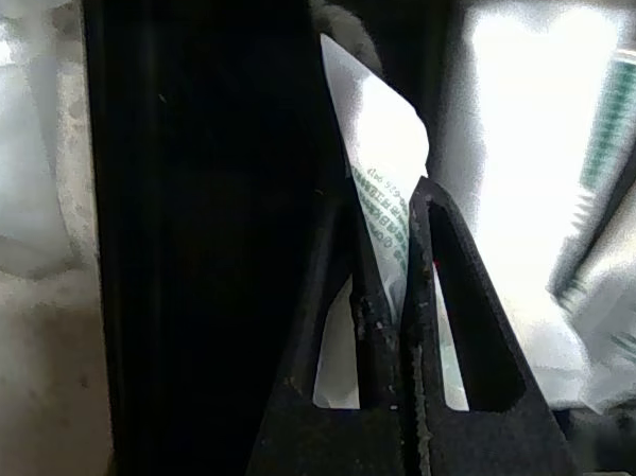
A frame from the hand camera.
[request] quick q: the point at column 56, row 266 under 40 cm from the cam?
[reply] yes
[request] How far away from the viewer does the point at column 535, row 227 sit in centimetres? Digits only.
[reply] 14.6
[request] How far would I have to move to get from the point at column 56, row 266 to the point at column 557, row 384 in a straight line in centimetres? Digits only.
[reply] 12.7
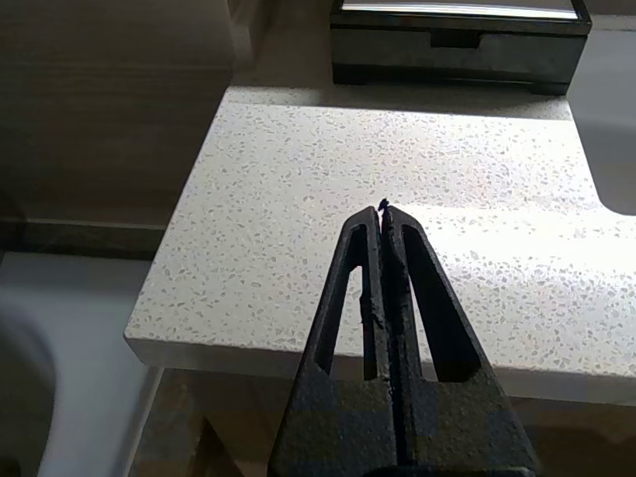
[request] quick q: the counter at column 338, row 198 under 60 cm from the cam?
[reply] yes
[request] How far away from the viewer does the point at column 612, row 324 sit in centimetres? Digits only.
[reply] 29.6
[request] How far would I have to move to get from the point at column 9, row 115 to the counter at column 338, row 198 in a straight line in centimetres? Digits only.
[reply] 43.2
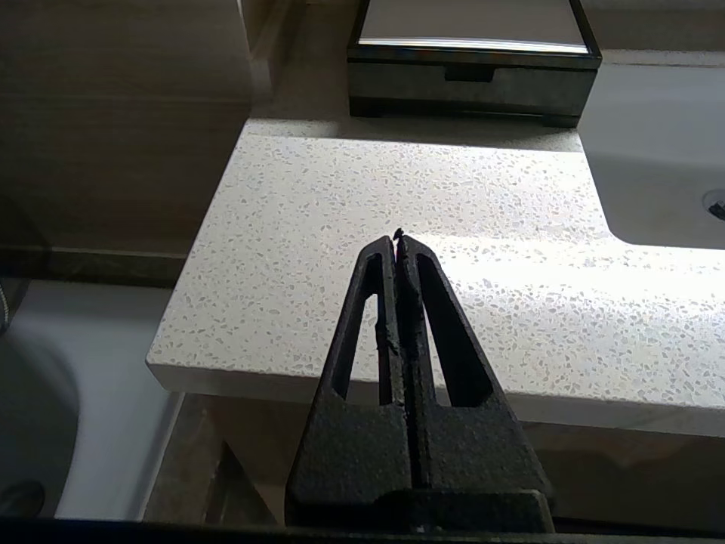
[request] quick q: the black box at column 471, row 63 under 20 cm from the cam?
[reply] no
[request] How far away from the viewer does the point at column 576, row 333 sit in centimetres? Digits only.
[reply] 31.6
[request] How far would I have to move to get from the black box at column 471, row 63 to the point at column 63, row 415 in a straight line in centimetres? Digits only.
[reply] 63.3
